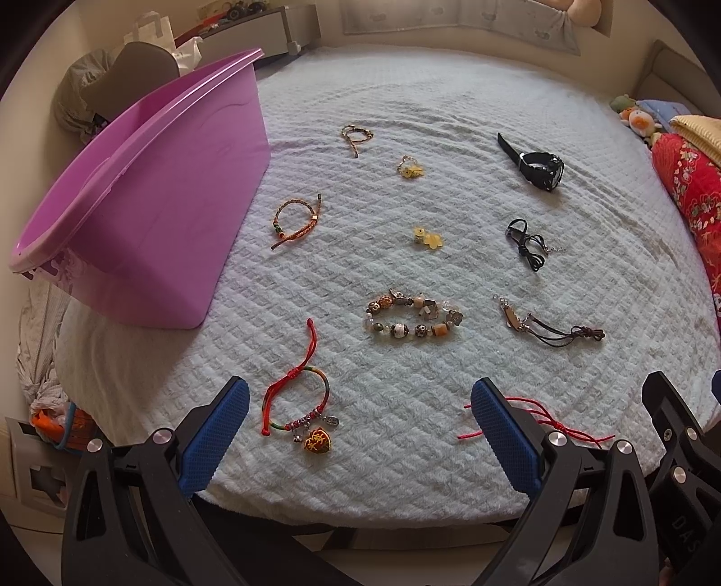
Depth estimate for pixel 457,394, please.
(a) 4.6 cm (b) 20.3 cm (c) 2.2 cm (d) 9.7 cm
(b)

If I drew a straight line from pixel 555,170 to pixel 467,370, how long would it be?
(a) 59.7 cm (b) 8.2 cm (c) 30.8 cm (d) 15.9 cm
(c)

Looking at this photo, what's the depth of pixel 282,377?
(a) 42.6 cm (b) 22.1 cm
(b)

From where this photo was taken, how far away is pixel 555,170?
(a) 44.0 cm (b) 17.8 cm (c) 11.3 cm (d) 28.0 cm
(d)

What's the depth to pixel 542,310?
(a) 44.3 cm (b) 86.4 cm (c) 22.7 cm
(c)

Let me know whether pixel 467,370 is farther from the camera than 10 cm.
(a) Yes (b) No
(a)

